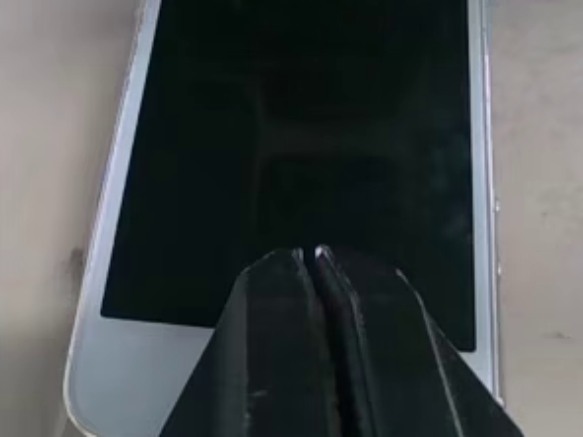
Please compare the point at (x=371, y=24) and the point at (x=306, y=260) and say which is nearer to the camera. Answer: The point at (x=306, y=260).
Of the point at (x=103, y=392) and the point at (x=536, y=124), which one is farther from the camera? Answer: The point at (x=536, y=124).
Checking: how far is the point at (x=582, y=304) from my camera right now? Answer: 11.1 cm.
